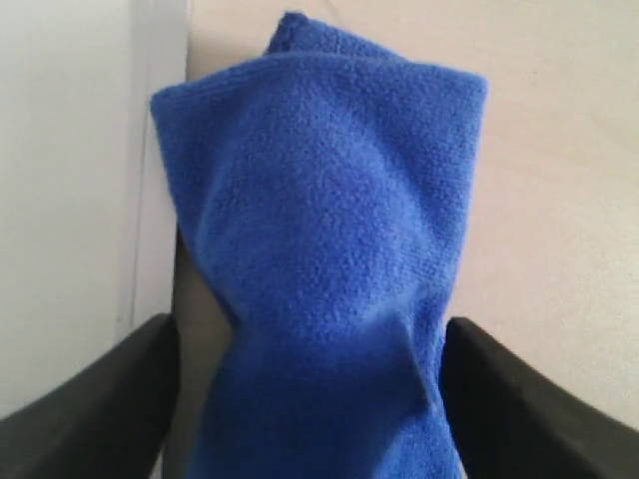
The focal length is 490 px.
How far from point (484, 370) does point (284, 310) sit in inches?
1.68

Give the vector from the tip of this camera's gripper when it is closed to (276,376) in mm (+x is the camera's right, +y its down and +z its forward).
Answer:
(-9, 3, -12)

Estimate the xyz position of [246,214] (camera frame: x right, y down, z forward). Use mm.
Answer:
(-17, -1, 117)

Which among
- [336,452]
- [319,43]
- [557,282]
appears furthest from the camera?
[557,282]

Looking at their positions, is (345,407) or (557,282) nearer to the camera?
(345,407)

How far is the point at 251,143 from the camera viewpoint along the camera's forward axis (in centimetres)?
11.9

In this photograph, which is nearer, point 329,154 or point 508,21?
point 329,154

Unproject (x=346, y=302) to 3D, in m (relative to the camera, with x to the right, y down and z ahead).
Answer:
(0.006, 0.019, 0.109)

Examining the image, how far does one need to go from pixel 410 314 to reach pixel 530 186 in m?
0.08

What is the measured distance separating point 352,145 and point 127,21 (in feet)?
0.26

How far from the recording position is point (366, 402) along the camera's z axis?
10.7 centimetres

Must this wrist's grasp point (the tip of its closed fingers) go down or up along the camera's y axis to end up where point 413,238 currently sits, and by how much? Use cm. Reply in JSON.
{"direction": "up", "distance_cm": 2.7}

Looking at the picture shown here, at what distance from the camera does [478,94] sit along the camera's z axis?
130 millimetres

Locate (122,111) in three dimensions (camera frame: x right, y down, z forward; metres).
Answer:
(-0.056, -0.031, 0.143)

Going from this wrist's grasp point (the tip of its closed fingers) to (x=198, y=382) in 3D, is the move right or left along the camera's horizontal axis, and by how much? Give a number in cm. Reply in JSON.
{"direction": "left", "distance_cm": 3.3}

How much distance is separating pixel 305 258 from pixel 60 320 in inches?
2.86

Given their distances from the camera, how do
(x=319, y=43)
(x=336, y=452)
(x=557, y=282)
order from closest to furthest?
(x=336, y=452) < (x=319, y=43) < (x=557, y=282)

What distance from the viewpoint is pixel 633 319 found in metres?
0.18

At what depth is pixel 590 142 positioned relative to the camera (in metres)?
0.18

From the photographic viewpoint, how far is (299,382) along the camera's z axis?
10.7cm

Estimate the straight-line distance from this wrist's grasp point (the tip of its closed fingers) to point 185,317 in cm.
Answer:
4.3

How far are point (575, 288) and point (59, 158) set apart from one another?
0.17 metres

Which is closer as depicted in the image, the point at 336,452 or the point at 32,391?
the point at 336,452

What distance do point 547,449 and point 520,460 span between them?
10 mm

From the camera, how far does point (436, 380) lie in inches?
4.94

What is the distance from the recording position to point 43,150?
13.7 centimetres

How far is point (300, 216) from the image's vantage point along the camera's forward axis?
0.372 feet
